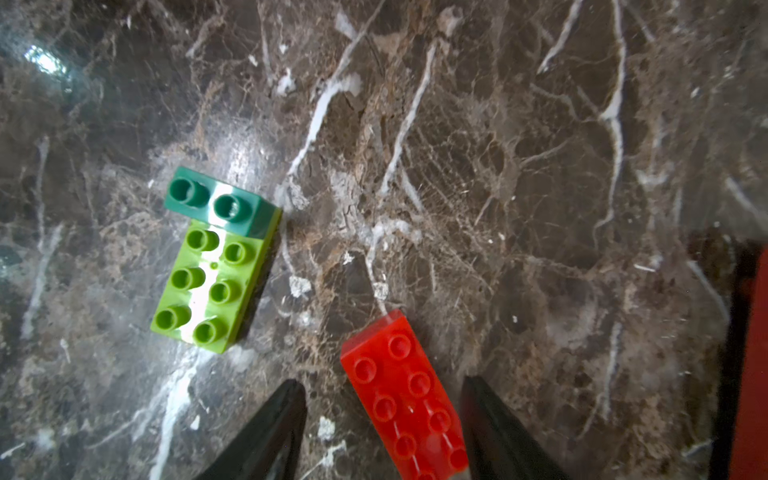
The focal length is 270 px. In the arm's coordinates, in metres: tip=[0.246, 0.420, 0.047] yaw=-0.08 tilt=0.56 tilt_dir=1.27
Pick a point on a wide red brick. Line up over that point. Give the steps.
Wide red brick: pixel (404, 398)
Going straight down, the gripper lands at: (380, 376)
Gap right in the picture ≈ 0.010 m
Gap up in the picture ≈ -0.008 m
Picture right, in the arm's axes = (cos(yaw), sin(yaw)) = (cos(-0.08), sin(-0.08)) = (0.997, -0.080)
Picture up, in the arm's axes = (-sin(yaw), cos(yaw)) = (0.080, 0.997)
Move = gap right × picture right + gap up × picture up = 0.010 × (0.997, -0.080) + (-0.008) × (0.080, 0.997) = (0.009, -0.009) m
Target = tip + move = (0.246, 0.420) + (0.009, -0.009) = (0.255, 0.411) m
Length of the move = √(0.009² + (-0.009)²) = 0.013 m
Lined up before the move (within 0.02 m)? 0.013 < 0.02, so yes
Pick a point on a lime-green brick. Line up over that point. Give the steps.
Lime-green brick: pixel (208, 286)
Going straight down, the gripper lands at: (380, 376)
Gap right in the picture ≈ -0.074 m
Gap up in the picture ≈ 0.032 m
Picture right, in the arm's axes = (cos(yaw), sin(yaw)) = (cos(-0.08), sin(-0.08)) = (0.997, -0.080)
Picture up, in the arm's axes = (-sin(yaw), cos(yaw)) = (0.080, 0.997)
Move = gap right × picture right + gap up × picture up = -0.074 × (0.997, -0.080) + 0.032 × (0.080, 0.997) = (-0.071, 0.038) m
Target = tip + move = (0.246, 0.420) + (-0.071, 0.038) = (0.175, 0.458) m
Length of the move = √((-0.071)² + 0.038²) = 0.081 m
Lined up before the move (within 0.02 m)? 0.081 ≥ 0.02, so no
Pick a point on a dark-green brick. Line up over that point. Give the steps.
Dark-green brick: pixel (215, 203)
Going straight down, the gripper lands at: (380, 376)
Gap right in the picture ≈ -0.062 m
Gap up in the picture ≈ 0.062 m
Picture right, in the arm's axes = (cos(yaw), sin(yaw)) = (cos(-0.08), sin(-0.08)) = (0.997, -0.080)
Picture up, in the arm's axes = (-sin(yaw), cos(yaw)) = (0.080, 0.997)
Move = gap right × picture right + gap up × picture up = -0.062 × (0.997, -0.080) + 0.062 × (0.080, 0.997) = (-0.057, 0.067) m
Target = tip + move = (0.246, 0.420) + (-0.057, 0.067) = (0.189, 0.487) m
Length of the move = √((-0.057)² + 0.067²) = 0.088 m
Lined up before the move (within 0.02 m)? 0.088 ≥ 0.02, so no
